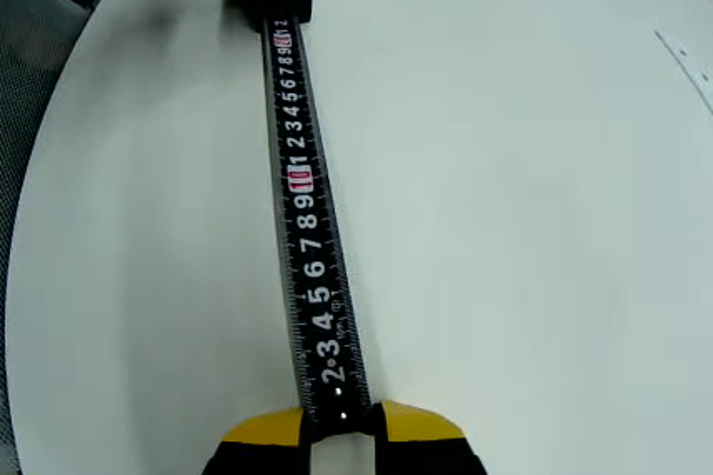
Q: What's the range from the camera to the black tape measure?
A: 0.116 meters from the camera.
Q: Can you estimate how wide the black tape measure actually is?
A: Around 0.022 meters, I'd say.
